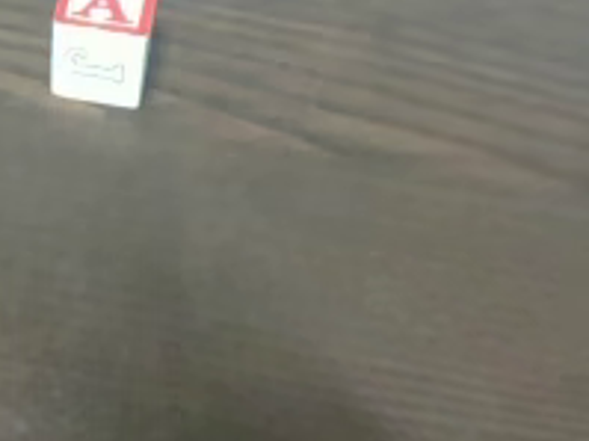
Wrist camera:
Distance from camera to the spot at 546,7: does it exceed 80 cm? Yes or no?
no

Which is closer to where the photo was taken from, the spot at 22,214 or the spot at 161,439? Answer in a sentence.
Of the spot at 22,214 and the spot at 161,439, the one in front from the camera's view is the spot at 161,439.

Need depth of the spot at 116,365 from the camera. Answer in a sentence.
The picture puts the spot at 116,365 at a depth of 24.9 cm.

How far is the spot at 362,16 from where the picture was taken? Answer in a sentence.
In camera coordinates, the spot at 362,16 has a depth of 37.3 cm.

